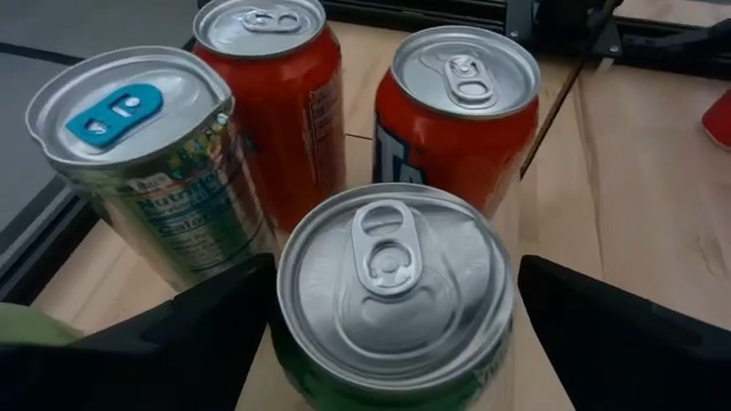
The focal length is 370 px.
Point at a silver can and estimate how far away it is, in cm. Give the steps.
Position in the image: (133, 131)
Endpoints: (86, 198), (234, 126)
Size in the image = √((234 − 86)² + (198 − 126)²) = 165 px
Real size ≈ 4.5 cm
Depth = focal length × real size ÷ size in the image = 370 × 4.5 ÷ 165 = 10.1 cm
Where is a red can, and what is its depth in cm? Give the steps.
Position in the image: (460, 83)
Endpoints: (378, 90), (533, 136)
Size in the image = √((533 − 378)² + (136 − 90)²) = 162 px
Real size ≈ 5.8 cm
Depth = focal length × real size ÷ size in the image = 370 × 5.8 ÷ 162 = 13.2 cm
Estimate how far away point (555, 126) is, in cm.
36.1
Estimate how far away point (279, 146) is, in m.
0.168
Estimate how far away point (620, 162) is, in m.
0.335
